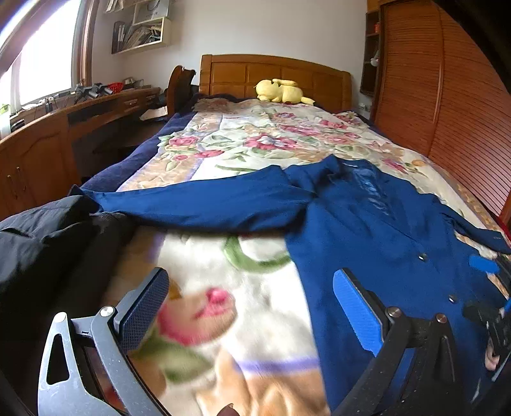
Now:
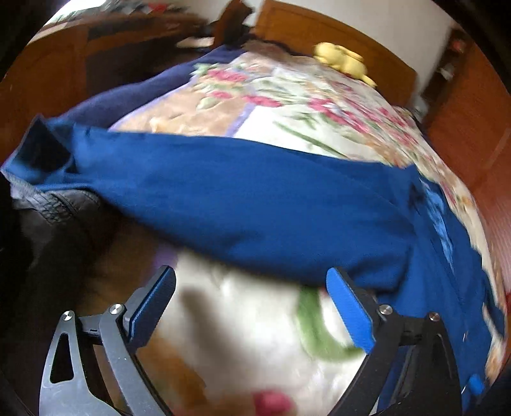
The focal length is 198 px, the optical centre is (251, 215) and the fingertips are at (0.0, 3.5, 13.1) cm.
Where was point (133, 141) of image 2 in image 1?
[133, 195]
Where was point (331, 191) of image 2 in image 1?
[244, 189]
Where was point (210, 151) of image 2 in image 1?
[176, 190]
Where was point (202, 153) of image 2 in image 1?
[171, 192]
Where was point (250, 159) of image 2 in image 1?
[197, 188]
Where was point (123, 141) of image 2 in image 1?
[127, 196]
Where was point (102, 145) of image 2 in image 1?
[115, 199]
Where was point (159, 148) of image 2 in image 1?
[148, 195]
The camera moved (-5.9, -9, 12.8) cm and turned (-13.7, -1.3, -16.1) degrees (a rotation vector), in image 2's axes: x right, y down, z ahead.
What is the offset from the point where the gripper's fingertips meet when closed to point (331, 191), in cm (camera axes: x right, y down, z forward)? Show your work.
In image 1: (244, 189)
Lens distortion: too large to triangulate
Estimated depth ≈ 14.7 cm
Right of the camera ≈ 6.4 cm
Down from the camera ≈ -1.9 cm
From the fingertips = (right, down, depth) − fingertips = (6.4, -1.9, 14.7) − (0.0, 3.5, 13.1) = (6.4, -5.4, 1.6) cm
Between the fingers? no
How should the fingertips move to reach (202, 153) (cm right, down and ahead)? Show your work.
In image 1: (171, 192)
Lens distortion: too large to triangulate
Estimated depth ≈ 14.7 cm
Right of the camera ≈ -3.8 cm
Down from the camera ≈ -4.9 cm
From the fingertips = (right, down, depth) − fingertips = (-3.8, -4.9, 14.7) − (0.0, 3.5, 13.1) = (-3.8, -8.4, 1.6) cm
Between the fingers? no
